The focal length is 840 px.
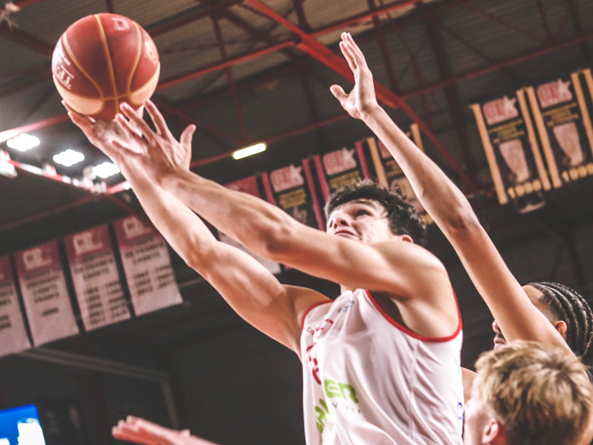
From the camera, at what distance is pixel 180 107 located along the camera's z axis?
14.4 metres

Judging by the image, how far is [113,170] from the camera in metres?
11.9

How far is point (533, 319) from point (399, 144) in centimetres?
65

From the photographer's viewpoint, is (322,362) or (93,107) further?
(93,107)

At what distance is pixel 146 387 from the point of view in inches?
705

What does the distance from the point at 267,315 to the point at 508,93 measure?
9288mm

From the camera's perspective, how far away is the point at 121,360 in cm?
1721

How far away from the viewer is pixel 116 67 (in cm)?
396

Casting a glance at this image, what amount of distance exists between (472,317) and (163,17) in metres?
8.59

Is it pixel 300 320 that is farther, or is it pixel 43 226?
pixel 43 226

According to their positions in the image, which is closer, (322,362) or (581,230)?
(322,362)

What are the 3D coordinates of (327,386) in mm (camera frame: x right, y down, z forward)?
(86, 457, 2341)

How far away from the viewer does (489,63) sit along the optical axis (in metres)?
14.1

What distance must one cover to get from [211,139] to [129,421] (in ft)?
43.3

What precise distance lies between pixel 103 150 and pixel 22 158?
8.24m

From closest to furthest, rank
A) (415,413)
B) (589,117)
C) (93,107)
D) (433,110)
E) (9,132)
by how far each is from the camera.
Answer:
(415,413) → (93,107) → (9,132) → (589,117) → (433,110)

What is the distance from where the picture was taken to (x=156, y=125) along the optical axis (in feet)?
9.25

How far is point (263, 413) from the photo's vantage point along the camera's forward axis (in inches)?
684

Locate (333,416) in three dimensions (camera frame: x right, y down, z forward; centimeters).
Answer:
(10, 54, 232)

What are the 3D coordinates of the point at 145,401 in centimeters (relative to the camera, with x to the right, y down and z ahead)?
(-322, 381, 1772)

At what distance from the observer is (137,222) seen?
1230 cm

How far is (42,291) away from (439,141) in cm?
707

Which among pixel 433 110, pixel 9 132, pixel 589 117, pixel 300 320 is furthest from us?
pixel 433 110
